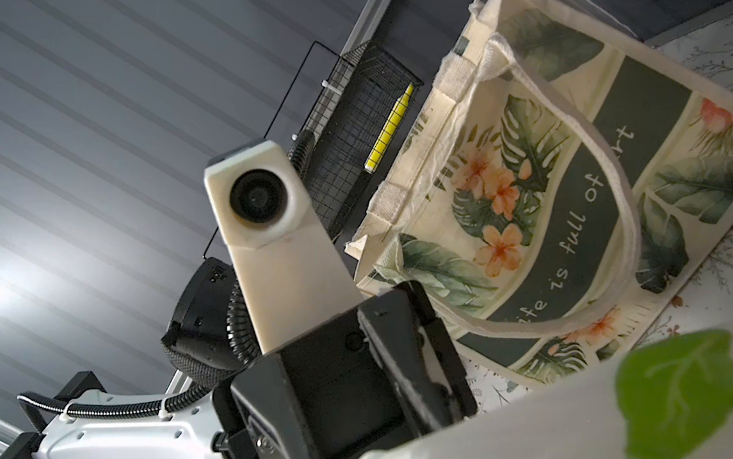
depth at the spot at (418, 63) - 69.6 centimetres.
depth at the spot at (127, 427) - 33.3 centimetres.
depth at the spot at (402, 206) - 48.1 centimetres.
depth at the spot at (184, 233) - 69.5 centimetres.
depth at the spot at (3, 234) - 67.8 centimetres.
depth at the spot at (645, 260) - 36.8 centimetres.
